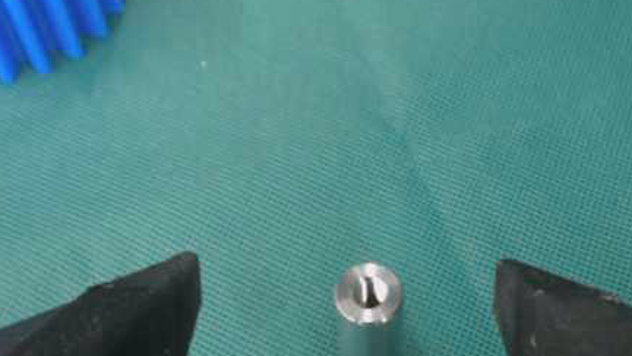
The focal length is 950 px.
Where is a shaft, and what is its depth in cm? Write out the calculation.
Position in the image: (370, 347)
Endpoints: (340, 349), (400, 344)
Apparent size = sqrt((400 - 340)^2 + (349 - 344)^2) = 60 px
Actual size: about 1.1 cm
Depth = focal length * actual size / apparent size = 950 * 1.1 / 60 = 17.4 cm
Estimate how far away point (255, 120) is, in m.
0.242
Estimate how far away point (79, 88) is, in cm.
25.0
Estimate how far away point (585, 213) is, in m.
0.224
